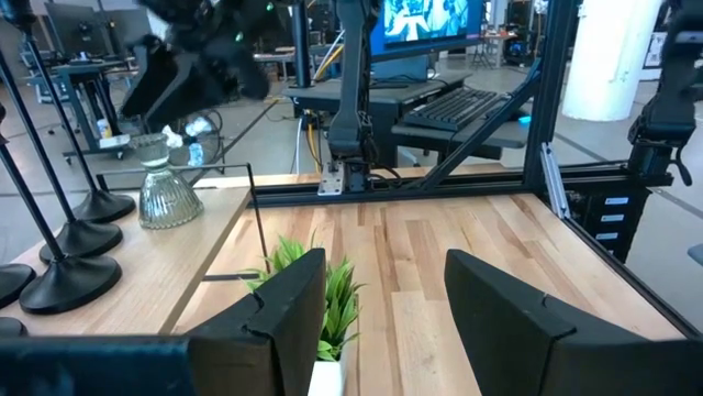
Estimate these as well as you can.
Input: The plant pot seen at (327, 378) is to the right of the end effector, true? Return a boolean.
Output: false
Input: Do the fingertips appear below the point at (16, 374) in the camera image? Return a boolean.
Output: False.
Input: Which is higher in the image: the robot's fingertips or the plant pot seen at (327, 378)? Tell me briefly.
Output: The robot's fingertips are higher in the image.
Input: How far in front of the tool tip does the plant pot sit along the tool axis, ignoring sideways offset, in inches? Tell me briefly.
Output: About 5.8 inches along the axis.
